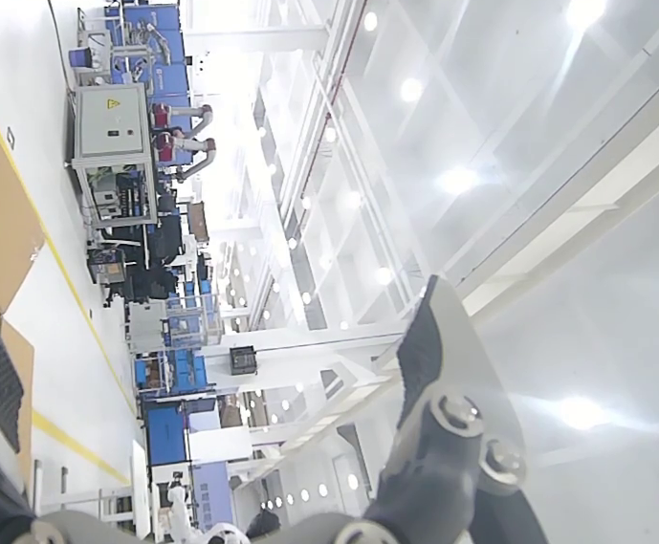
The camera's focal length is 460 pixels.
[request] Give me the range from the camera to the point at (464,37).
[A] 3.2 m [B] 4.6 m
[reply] [B]
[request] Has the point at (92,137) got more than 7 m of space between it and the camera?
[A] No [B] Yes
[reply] [A]
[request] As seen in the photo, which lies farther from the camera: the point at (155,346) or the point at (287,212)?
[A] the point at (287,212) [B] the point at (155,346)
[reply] [A]
